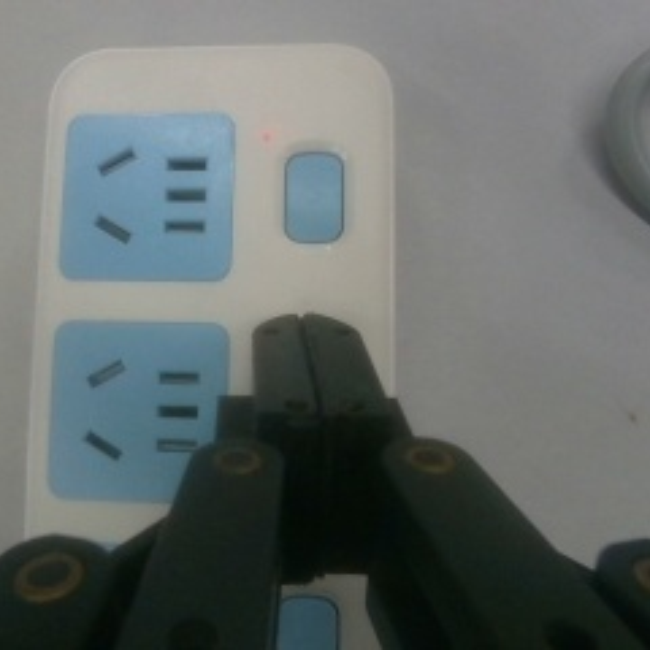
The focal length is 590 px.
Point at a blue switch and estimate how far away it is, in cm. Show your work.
Pixel: (312, 199)
Endpoints: (314, 153), (314, 242)
Apparent span = 242 − 153 = 89 px
Actual span ≈ 1.8 cm
Depth = focal length × actual span / apparent span = 590 × 1.8 / 89 = 11.9 cm
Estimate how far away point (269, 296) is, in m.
0.113
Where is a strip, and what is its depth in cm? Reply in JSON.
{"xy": [218, 82], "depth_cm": 11.9}
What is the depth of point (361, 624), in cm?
10.3
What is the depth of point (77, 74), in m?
0.121
